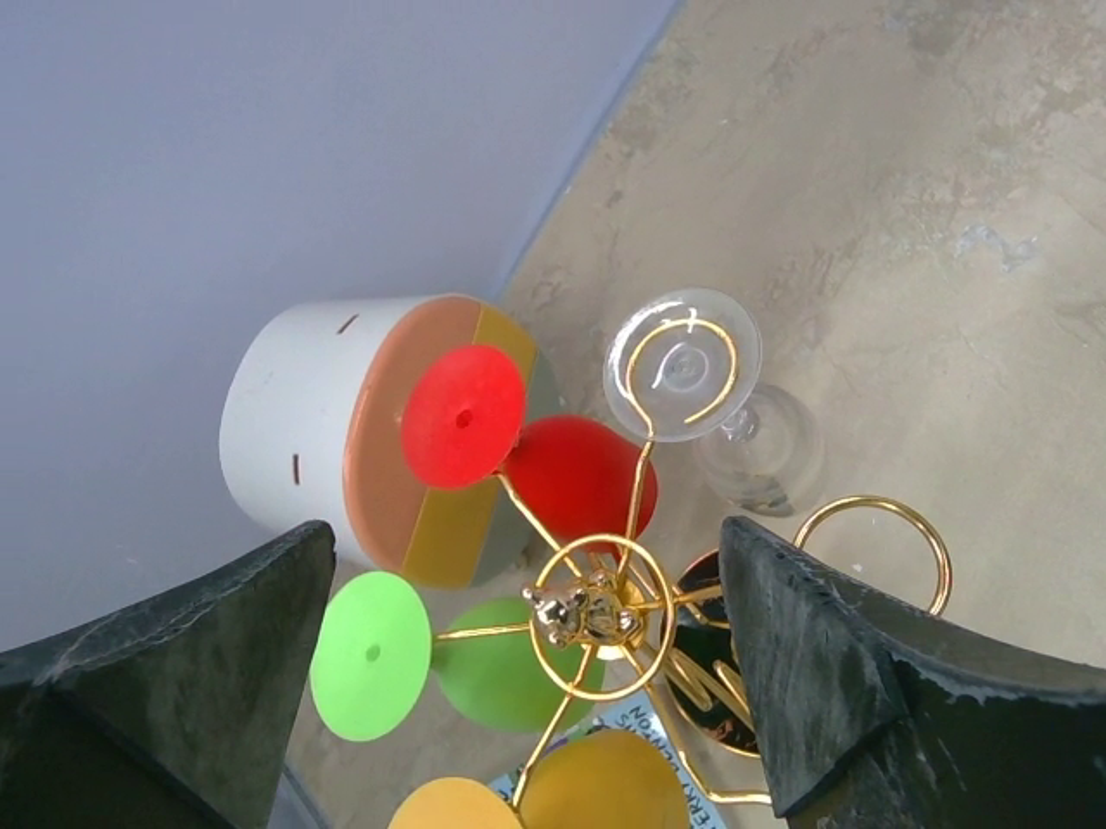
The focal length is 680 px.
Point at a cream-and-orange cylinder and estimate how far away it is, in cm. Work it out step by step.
Pixel: (329, 375)
Opposite edges: (356, 562), (417, 297)
Size in the image = sqrt((417 - 356)**2 + (562 - 297)**2) = 272 px
True size ~ 19.9 cm
Distance = focal length * true size / size in the image = 680 * 19.9 / 272 = 49.7 cm
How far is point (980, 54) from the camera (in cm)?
58.2
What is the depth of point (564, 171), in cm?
79.2
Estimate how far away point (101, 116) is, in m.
0.48
